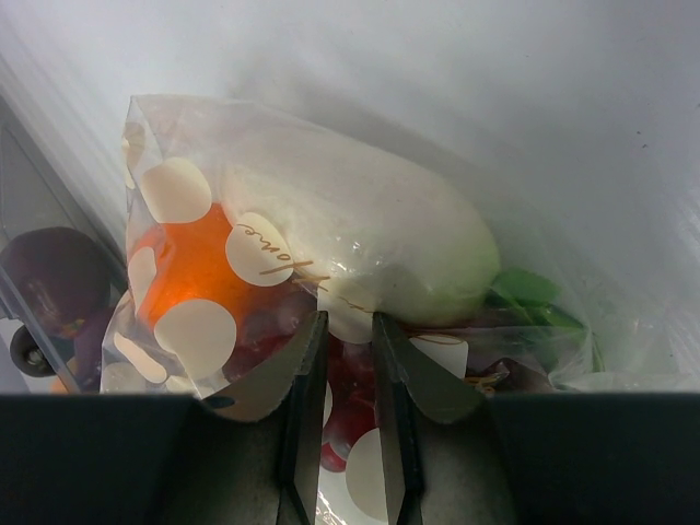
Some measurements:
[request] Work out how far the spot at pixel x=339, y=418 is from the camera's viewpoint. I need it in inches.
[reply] Roughly 5.9 inches from the viewpoint.
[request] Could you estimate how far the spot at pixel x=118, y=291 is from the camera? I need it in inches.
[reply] The spot at pixel x=118, y=291 sits about 14.9 inches away.
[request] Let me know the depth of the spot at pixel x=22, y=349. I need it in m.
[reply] 0.441 metres from the camera.
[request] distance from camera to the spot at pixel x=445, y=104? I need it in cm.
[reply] It's roughly 16.1 centimetres from the lens.
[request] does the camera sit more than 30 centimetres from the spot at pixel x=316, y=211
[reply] No
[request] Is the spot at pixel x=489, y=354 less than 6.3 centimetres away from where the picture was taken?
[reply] No
